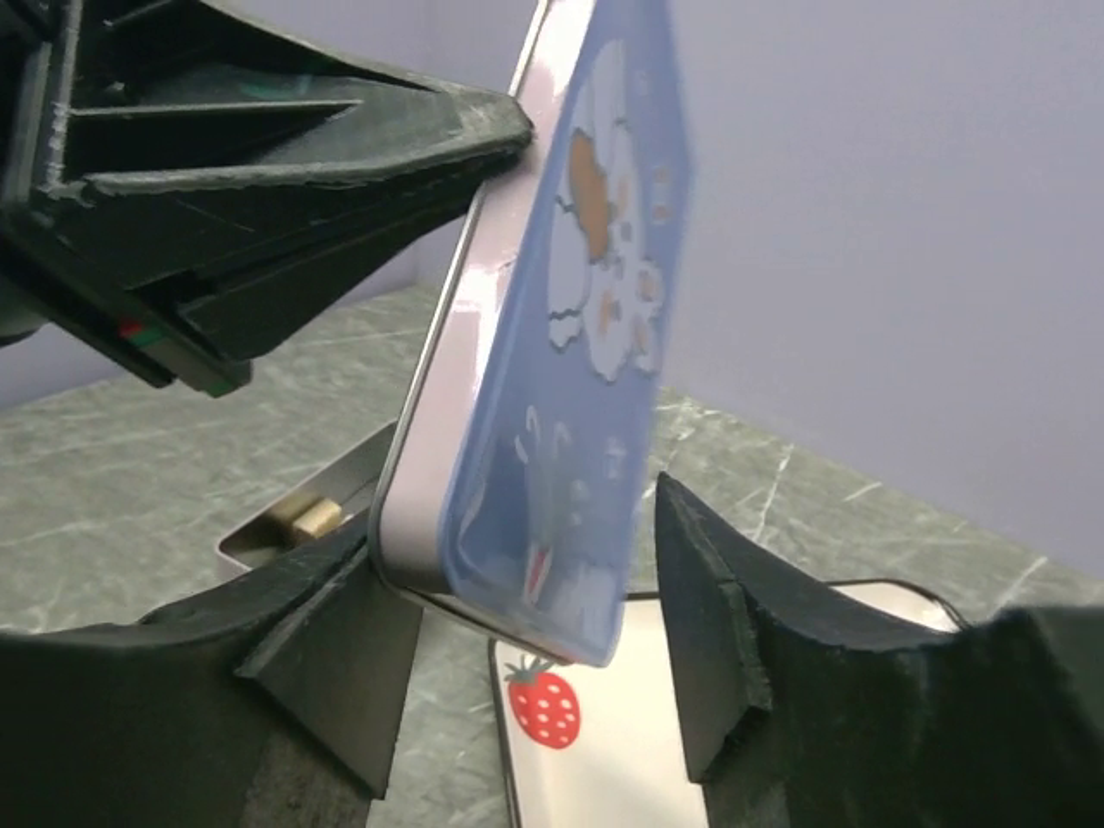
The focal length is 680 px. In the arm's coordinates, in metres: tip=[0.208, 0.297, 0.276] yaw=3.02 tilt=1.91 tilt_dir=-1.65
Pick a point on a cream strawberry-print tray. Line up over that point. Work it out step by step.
Cream strawberry-print tray: at (592, 740)
Where the gripper would land: (540, 494)
Gap right in the image ≈ 0.051 m
Gap up in the image ≈ 0.119 m (measured parallel to the ground, though from here the point appears below the landing spot)
Image right, in the arm's axes = (cos(yaw), sin(yaw)) = (cos(3.02), sin(3.02)) = (-0.993, 0.121)
Image up, in the arm's axes = (-sin(yaw), cos(yaw)) = (-0.121, -0.993)
Move = gap right × image right + gap up × image up = 0.051 × (-0.993, 0.121) + 0.119 × (-0.121, -0.993) = (-0.065, -0.112) m
Target = tip + move = (0.208, 0.297) + (-0.065, -0.112) = (0.143, 0.185) m
Length of the move = √((-0.065)² + (-0.112)²) = 0.129 m
Lined up already (within 0.02 m)? 0.129 ≥ 0.02, so no
